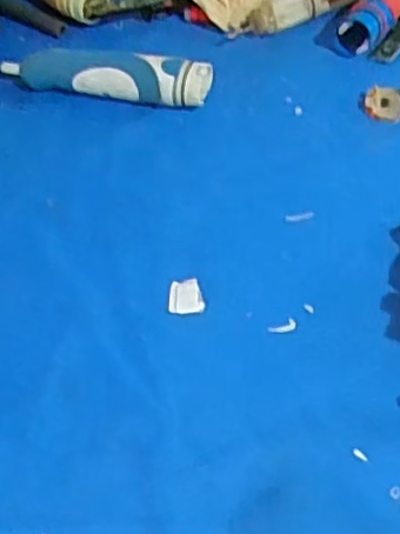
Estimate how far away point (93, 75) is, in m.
0.494
